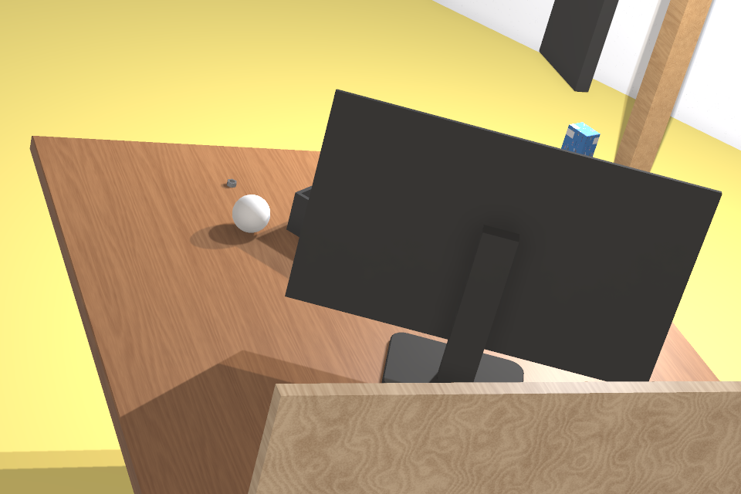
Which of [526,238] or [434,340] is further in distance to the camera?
[434,340]

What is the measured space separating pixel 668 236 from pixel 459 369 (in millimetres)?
379

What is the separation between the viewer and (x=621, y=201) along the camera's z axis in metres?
2.329

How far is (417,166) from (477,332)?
279 mm

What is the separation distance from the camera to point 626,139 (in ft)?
15.907

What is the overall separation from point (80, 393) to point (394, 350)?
3.343ft

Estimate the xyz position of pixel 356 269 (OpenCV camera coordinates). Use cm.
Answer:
(-2.2, 3.4, 243.4)

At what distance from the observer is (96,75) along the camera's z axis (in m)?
4.598

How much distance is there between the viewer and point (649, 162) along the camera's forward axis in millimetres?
4844

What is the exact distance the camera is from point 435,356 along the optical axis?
8.333ft

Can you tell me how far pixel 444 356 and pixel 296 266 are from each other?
0.265 m

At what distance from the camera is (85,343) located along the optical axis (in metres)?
3.467

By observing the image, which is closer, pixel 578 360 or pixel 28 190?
pixel 578 360

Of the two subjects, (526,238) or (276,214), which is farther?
(276,214)

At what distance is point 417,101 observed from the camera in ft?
16.291

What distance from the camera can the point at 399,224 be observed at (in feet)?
7.837

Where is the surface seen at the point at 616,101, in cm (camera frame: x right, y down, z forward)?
(81.7, -48.4, 534.4)
